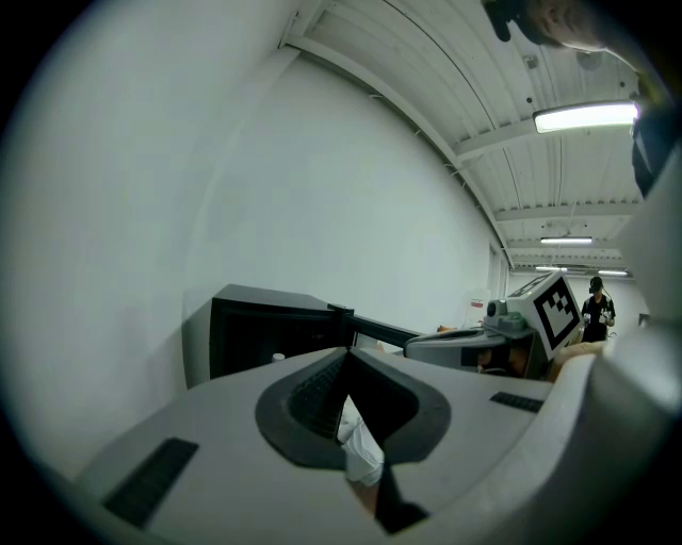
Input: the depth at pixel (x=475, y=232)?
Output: 2.12 m
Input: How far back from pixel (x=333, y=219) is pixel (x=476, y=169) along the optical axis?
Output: 0.78 m
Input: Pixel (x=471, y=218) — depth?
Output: 2.01 m
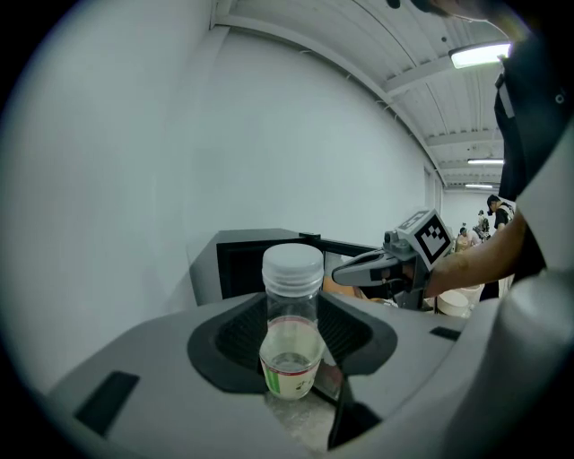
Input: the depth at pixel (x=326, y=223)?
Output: 1.02 m
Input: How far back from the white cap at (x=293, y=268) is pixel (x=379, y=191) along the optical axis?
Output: 1.23 m
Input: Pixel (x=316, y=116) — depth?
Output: 0.86 m
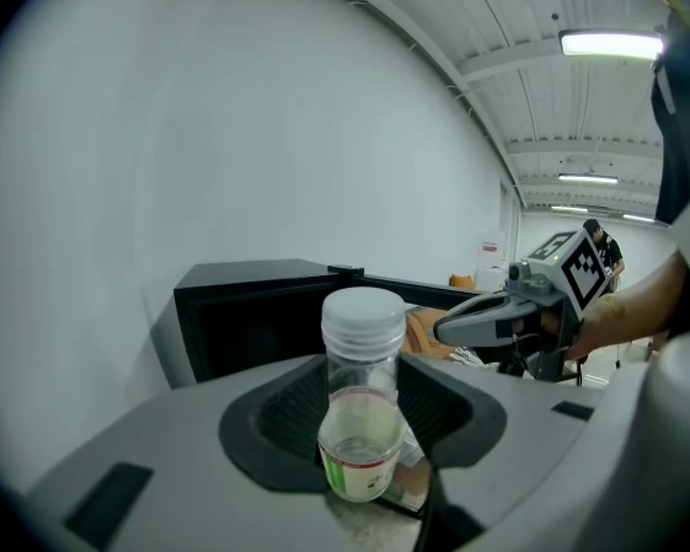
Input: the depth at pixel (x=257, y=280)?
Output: 0.34 m
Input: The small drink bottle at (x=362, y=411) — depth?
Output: 0.10 m
